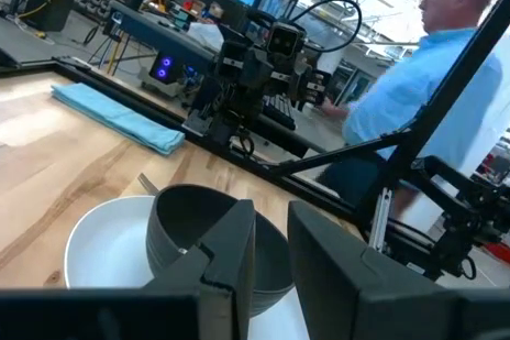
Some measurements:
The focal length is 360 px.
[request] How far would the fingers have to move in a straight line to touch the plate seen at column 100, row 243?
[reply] Close to 223 millimetres.
